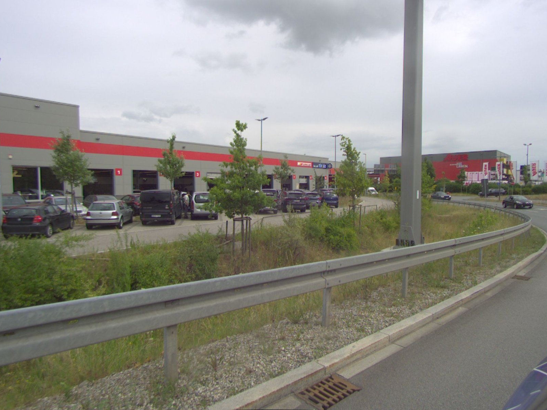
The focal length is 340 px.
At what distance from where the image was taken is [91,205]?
1730cm

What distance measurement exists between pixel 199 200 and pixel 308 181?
41116mm

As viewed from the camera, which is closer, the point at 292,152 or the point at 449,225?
the point at 449,225

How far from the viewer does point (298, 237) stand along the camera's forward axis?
15.3 meters

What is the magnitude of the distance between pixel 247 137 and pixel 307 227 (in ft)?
20.1

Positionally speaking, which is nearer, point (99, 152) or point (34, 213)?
point (34, 213)

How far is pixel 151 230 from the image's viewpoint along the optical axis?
57.0ft

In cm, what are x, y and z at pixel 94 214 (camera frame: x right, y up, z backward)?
(-903, -47, -1704)

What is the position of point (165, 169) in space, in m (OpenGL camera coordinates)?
(-7.62, 2.39, -23.91)

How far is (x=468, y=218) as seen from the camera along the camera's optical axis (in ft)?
112

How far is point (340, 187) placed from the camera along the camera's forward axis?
22.0 meters

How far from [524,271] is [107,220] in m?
16.9

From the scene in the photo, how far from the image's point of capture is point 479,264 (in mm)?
8088

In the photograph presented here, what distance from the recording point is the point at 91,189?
1671 inches

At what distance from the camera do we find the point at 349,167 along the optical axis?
21.8 metres

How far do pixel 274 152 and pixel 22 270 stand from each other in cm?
4705

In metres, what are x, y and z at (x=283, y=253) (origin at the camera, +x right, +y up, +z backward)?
(0.46, -2.15, -15.65)

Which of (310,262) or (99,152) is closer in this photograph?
(310,262)

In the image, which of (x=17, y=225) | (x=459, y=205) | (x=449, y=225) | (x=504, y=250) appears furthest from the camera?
(x=459, y=205)

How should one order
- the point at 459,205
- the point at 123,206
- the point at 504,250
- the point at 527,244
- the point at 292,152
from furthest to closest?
1. the point at 292,152
2. the point at 459,205
3. the point at 123,206
4. the point at 527,244
5. the point at 504,250

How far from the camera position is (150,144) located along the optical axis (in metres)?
37.7

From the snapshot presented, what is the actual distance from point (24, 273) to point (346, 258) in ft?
45.0

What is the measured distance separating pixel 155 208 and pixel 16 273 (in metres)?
11.4
